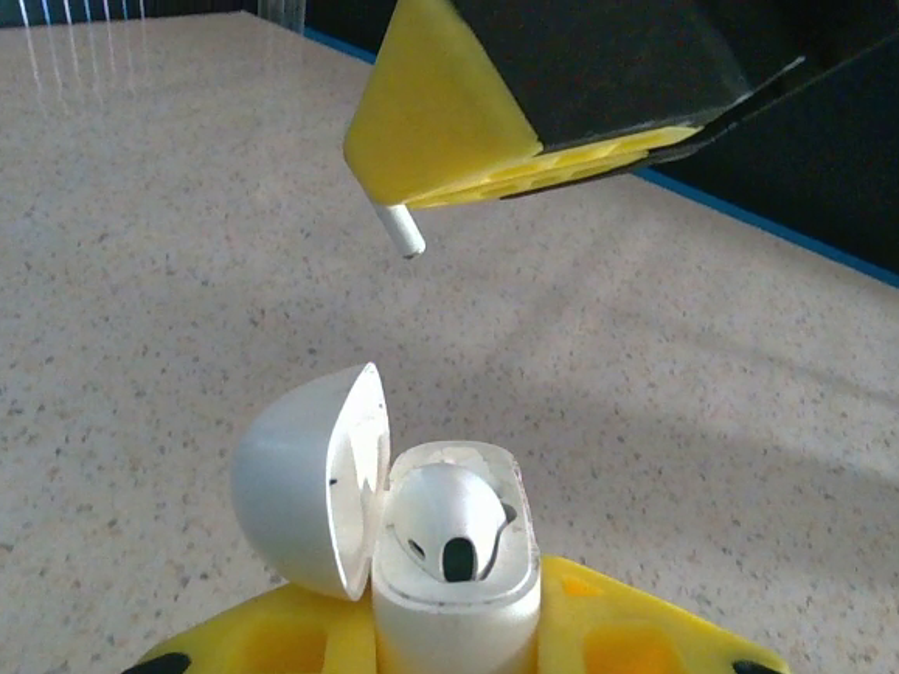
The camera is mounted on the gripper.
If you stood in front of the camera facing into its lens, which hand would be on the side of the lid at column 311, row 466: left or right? right
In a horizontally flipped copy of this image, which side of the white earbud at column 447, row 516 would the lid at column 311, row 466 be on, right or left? right
